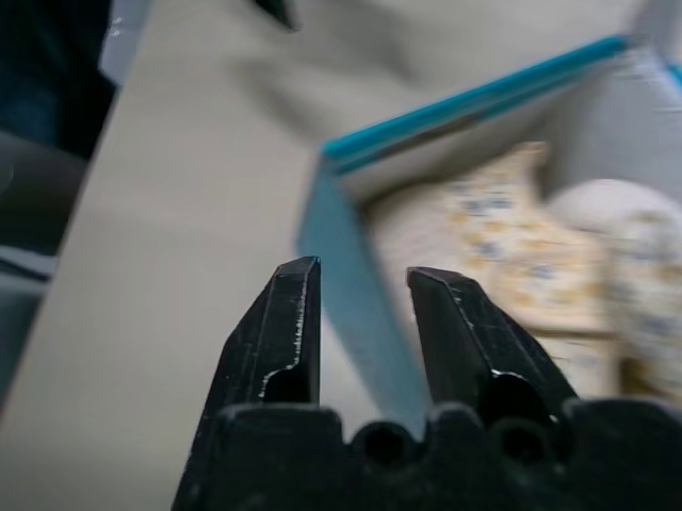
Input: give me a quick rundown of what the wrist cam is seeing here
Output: The gripper's two dark jaws are in the foreground, open and pointing over a pale, flat surface. Past them on the right is an open box with fabric-like items inside, some with a floral print. The background is blurry, with dark shapes off the left edge of the surface.
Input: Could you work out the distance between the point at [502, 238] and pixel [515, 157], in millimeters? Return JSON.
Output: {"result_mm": 42}
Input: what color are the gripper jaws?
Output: The gripper jaws are black.
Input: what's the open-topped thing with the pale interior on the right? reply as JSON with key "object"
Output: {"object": "box"}
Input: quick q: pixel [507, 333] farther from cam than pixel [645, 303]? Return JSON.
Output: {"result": false}
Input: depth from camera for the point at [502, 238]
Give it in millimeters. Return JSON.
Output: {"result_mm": 162}
